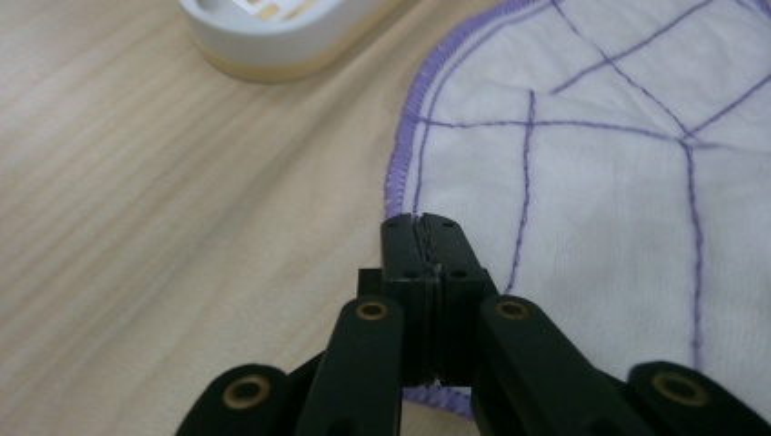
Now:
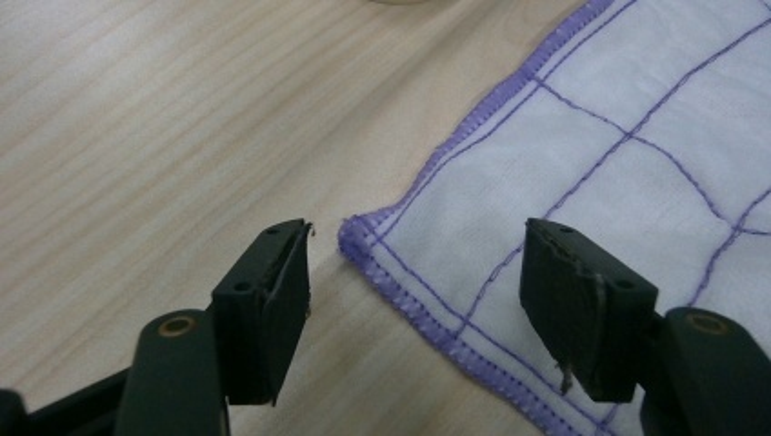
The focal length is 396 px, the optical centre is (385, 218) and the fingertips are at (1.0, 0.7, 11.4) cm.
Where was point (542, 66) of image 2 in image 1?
[421, 107]
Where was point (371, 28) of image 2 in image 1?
[252, 110]
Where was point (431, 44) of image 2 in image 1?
[313, 122]
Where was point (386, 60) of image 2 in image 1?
[269, 143]
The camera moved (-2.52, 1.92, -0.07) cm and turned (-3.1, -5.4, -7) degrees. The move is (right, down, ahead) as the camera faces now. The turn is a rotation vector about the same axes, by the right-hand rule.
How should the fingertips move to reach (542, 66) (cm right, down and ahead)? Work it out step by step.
Match in image 1: (421, 107)
Lens distortion: small
Without the rotation = (421, 107) rotated by (3.1, 5.4, 7) degrees = (475, 89)
Disparity in x = 475 - 542 = -67 px
Pixels from centre = 475 - 385 = 90 px
Depth = (focal length * move right - pixels from centre * move ahead) / disparity = (396 * (-2.52) - 90 * (-0.07)) / (-67) = (-997.92 - (-6.3)) / (-67) = -991.62 / (-67) = 14.8 cm
Right of the camera = (x - centre x) * depth / focal length = (542 - 385) * 14.8 / 396 = 5.9 cm
Down from the camera = (y - centre y) * depth / focal length = (66 - 218) * 14.8 / 396 = -5.7 cm
From the fingertips = (right, down, depth) - fingertips = (5.9, -5.7, 14.8) - (1.0, 0.7, 11.4) = (4.9, -6.4, 3.4) cm
Would closing now pinch that exact spot? no
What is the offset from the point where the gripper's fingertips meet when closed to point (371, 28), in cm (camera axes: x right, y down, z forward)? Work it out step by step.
Match in image 1: (252, 110)
Lens distortion: small
Without the rotation = (252, 110) rotated by (3.1, 5.4, 7) degrees = (306, 77)
Disparity in x = 306 - 371 = -65 px
Pixels from centre = 306 - 385 = -79 px
Depth = (focal length * move right - pixels from centre * move ahead) / disparity = (396 * (-2.52) - (-79) * (-0.07)) / (-65) = (-997.92 - 5.53) / (-65) = -1003.45 / (-65) = 15.4 cm
Right of the camera = (x - centre x) * depth / focal length = (371 - 385) * 15.4 / 396 = -0.5 cm
Down from the camera = (y - centre y) * depth / focal length = (28 - 218) * 15.4 / 396 = -7.4 cm
From the fingertips = (right, down, depth) - fingertips = (-0.5, -7.4, 15.4) - (1.0, 0.7, 11.4) = (-1.5, -8.1, 4.0) cm
Would closing now pinch that exact spot? no
